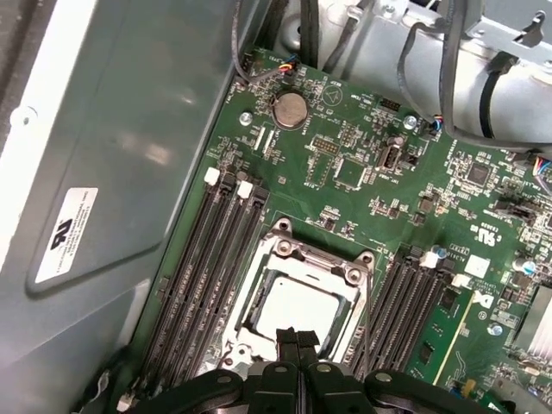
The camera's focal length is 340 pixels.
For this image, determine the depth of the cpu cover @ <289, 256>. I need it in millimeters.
208 mm.

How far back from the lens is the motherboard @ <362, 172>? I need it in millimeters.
210 mm.

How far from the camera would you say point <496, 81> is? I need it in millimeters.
208 mm.

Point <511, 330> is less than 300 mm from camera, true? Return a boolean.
True

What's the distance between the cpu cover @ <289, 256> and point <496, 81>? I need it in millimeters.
167 mm.

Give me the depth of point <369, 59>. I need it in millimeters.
220 mm.

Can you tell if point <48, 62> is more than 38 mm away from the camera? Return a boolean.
True

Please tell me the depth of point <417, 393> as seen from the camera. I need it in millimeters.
96 mm.

